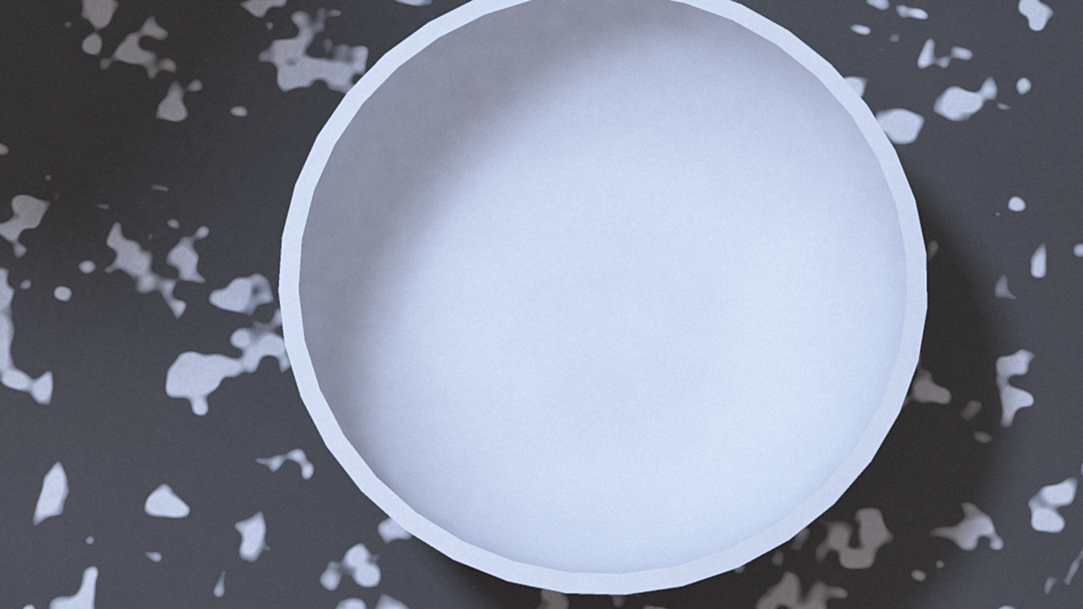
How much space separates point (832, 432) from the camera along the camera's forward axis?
13.31 inches

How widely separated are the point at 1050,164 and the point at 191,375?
148 mm

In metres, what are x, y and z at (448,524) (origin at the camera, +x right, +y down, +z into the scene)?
(-0.014, 0.033, 0.331)

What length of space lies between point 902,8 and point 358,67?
0.310 feet

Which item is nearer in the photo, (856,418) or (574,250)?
(856,418)

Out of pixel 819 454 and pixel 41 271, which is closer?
pixel 819 454

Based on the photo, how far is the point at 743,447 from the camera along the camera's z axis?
349mm

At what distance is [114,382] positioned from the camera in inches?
14.18

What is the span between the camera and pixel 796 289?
13.99 inches

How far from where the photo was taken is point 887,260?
34.0 cm

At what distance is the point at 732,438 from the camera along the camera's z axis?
350mm

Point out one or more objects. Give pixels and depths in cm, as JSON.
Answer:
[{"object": "bowl", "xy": [602, 288], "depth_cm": 35.9}]

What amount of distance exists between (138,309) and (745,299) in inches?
3.97

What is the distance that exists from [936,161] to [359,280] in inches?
3.93

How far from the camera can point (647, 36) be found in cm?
35.3

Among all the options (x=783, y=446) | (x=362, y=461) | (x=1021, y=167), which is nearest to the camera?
(x=362, y=461)

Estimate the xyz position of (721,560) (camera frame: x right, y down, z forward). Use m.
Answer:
(0.026, 0.037, 0.319)

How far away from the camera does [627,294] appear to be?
35.9 cm
